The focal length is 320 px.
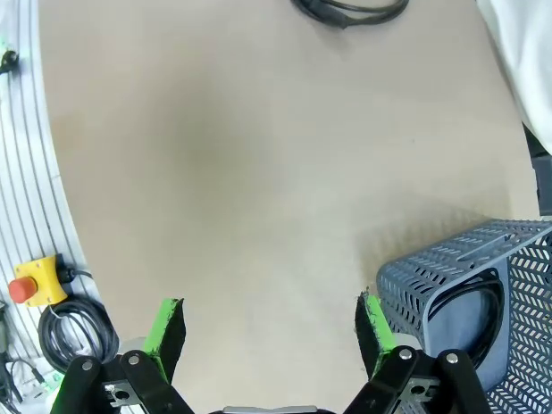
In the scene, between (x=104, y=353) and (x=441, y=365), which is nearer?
(x=441, y=365)

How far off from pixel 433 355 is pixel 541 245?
0.650ft

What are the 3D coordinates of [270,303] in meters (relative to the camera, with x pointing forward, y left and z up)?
(0.337, 0.006, -0.104)

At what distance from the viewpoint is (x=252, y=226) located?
33.1 centimetres

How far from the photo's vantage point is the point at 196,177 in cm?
32.3

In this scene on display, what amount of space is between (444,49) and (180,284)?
0.426 metres

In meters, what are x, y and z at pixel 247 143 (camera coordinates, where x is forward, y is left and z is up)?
(0.326, 0.029, 0.065)

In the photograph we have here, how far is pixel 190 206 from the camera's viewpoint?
0.324 metres

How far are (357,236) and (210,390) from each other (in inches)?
9.88

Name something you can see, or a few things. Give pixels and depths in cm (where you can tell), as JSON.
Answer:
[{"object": "coiled cable", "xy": [349, 6]}, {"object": "basket", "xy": [453, 261], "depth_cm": 26.8}]

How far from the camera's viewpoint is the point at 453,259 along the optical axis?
27.7 centimetres

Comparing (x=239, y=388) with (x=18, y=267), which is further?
(x=18, y=267)

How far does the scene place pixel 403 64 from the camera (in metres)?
0.336

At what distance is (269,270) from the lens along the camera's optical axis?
1.100 feet

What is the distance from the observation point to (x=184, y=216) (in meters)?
0.324

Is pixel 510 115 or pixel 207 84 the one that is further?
pixel 510 115

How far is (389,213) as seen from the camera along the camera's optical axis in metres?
0.344

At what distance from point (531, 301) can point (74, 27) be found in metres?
0.679
